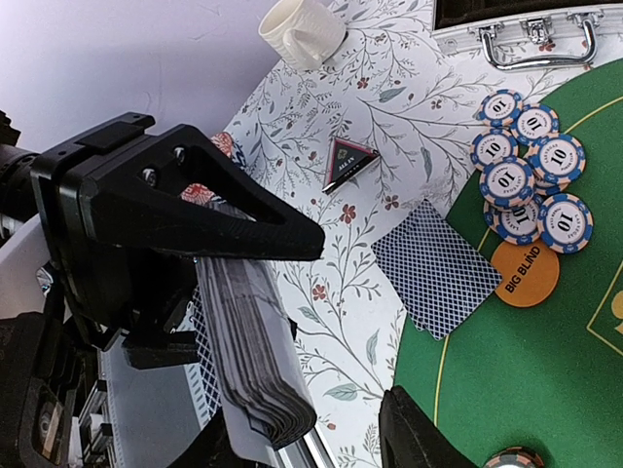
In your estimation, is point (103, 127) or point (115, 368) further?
point (115, 368)

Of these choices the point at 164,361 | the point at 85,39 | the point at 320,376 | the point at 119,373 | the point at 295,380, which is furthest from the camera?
the point at 119,373

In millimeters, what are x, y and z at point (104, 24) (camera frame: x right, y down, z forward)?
(-346, -344, 402)

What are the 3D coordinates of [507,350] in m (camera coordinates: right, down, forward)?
(0.124, 0.075, 0.177)

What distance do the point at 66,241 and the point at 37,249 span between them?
1.4cm

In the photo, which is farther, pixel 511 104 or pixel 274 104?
pixel 274 104

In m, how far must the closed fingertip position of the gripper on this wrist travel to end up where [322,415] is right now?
0.190

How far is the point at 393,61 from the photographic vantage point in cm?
33.2

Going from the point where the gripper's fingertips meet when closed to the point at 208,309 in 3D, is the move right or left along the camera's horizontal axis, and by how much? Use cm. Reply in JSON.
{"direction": "left", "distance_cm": 3.0}

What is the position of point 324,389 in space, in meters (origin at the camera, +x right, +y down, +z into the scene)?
(0.010, 0.134, 0.261)

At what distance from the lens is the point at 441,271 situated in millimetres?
226

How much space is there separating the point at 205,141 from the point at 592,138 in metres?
0.248

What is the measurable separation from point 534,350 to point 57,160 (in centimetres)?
25.3

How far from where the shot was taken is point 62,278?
106 millimetres

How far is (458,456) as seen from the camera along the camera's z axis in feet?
0.177

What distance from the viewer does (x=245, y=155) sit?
474mm

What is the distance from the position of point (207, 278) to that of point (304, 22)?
391mm

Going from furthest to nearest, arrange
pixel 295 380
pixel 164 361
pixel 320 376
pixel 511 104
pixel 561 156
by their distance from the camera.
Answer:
pixel 320 376 > pixel 511 104 > pixel 561 156 > pixel 164 361 > pixel 295 380

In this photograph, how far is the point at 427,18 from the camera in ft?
1.044

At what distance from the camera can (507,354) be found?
17.7 cm

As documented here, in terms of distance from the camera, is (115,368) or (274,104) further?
(115,368)

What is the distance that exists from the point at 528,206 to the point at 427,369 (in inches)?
5.16

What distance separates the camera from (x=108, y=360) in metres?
0.643

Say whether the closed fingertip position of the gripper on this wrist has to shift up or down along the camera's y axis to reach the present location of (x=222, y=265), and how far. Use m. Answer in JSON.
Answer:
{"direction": "up", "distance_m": 0.042}

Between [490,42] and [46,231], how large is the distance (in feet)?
1.082

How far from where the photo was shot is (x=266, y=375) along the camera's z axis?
0.070 meters

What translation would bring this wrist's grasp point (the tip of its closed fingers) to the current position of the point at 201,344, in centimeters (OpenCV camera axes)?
(-4.8, -0.5, 3.5)
